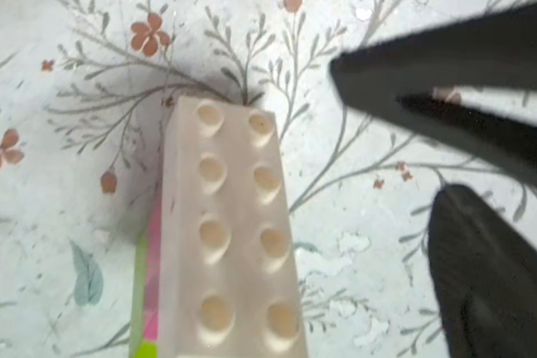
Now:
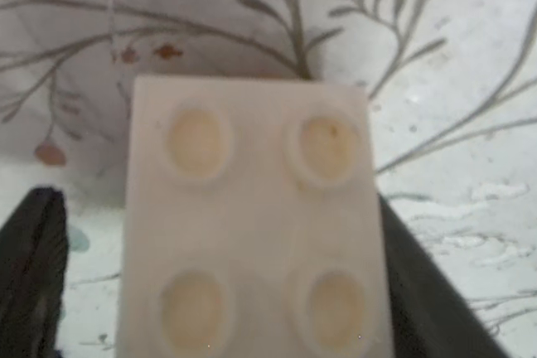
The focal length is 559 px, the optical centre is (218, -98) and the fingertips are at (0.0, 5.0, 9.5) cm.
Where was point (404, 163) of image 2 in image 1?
[299, 208]
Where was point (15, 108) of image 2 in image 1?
[103, 137]
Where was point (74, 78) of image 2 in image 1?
[140, 116]
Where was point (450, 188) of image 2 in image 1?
[326, 238]
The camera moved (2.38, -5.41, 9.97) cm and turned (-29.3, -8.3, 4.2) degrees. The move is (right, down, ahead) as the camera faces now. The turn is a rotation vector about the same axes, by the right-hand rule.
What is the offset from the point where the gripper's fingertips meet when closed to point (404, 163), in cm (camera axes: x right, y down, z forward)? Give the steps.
Match in image 1: (299, 208)
Lens distortion: small
Without the rotation = (299, 208) rotated by (29.3, 8.3, -4.2) degrees = (381, -109)
Shift in y = -109 - 163 = -272 px
Pixels from centre = -109 - (-98) = -11 px
Depth = (focal length * move down - pixels from centre * move ahead) / shift = (559 * (-5.41) - (-11) * 9.97) / (-272) = (-3024.19 - (-109.67)) / (-272) = -2914.52 / (-272) = 10.7 cm
Right of the camera ≈ 3.6 cm
Down from the camera ≈ 4.7 cm
Offset = (right, down, depth) - fingertips = (3.6, 4.7, 10.7) - (0.0, 5.0, 9.5) = (3.6, -0.3, 1.2) cm
Between the fingers? maybe
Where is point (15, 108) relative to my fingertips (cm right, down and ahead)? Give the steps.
Match in image 1: (103, 137)
Lens distortion: small
Without the rotation = (103, 137) rotated by (29.3, 8.3, -4.2) degrees = (198, -159)
Shift in y = -159 - 108 = -267 px
Pixels from centre = -159 - (-98) = -61 px
Depth = (focal length * move down - pixels from centre * move ahead) / shift = (559 * (-5.41) - (-61) * 9.97) / (-267) = (-3024.19 - (-608.17)) / (-267) = -2416.02 / (-267) = 9.0 cm
Right of the camera ≈ -3.3 cm
Down from the camera ≈ 3.1 cm
Offset = (right, down, depth) - fingertips = (-3.3, 3.1, 9.0) - (0.0, 5.0, 9.5) = (-3.3, -1.9, -0.5) cm
Between the fingers? no
